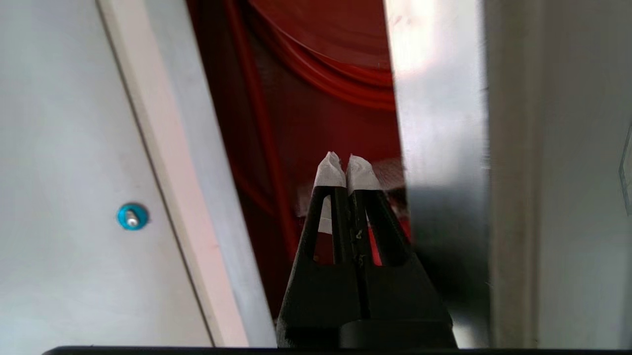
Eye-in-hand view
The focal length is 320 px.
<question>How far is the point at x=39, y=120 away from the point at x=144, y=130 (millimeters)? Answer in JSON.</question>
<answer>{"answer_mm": 157}</answer>
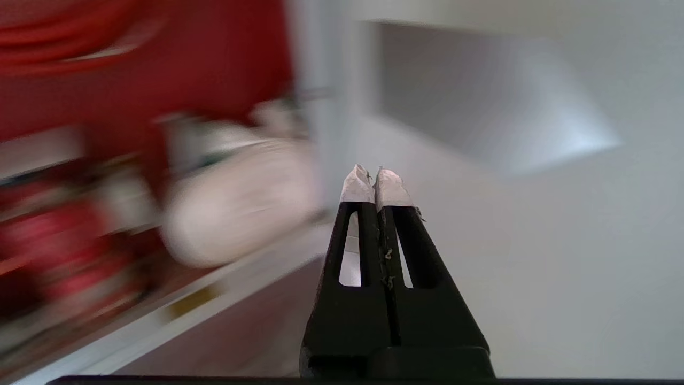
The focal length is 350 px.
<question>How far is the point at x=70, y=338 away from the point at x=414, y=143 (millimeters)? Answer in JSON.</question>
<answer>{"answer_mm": 568}</answer>
